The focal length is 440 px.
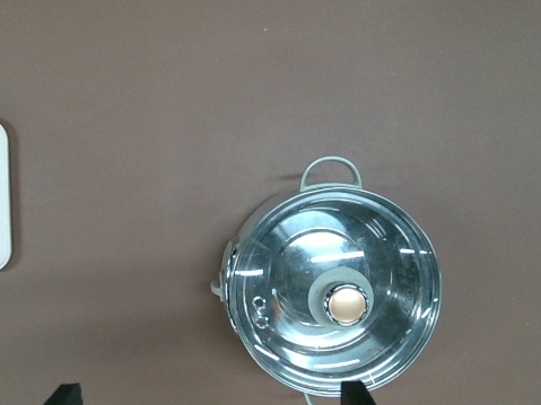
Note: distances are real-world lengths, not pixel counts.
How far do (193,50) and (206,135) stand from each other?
0.121 metres

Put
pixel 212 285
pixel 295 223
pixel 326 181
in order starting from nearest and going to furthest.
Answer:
pixel 212 285
pixel 295 223
pixel 326 181

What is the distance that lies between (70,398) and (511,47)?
715 mm

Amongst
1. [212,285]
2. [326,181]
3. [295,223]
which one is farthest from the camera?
[326,181]

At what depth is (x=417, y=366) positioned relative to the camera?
2.108 ft

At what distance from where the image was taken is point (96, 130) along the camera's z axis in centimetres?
60.9

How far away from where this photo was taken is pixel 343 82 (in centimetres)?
63.5

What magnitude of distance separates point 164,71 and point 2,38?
0.231 m

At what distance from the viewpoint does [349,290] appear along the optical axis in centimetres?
44.9

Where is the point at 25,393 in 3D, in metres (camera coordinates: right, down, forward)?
(-0.360, 0.280, 0.599)

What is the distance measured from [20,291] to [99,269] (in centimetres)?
12.0

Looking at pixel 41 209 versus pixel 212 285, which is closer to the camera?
pixel 212 285

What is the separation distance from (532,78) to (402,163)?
220mm

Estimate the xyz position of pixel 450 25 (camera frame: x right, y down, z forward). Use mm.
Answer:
(251, -249, 646)

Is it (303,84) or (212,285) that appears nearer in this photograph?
(212,285)

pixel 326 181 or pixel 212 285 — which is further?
pixel 326 181

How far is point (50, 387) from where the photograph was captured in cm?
60.2

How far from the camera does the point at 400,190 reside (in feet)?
2.103

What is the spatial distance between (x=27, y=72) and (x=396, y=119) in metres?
0.525

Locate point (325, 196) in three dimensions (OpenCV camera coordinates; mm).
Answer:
(62, -6, 506)

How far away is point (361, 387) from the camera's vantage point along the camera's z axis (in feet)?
0.443

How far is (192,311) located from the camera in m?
0.618

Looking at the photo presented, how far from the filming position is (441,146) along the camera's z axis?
0.645m
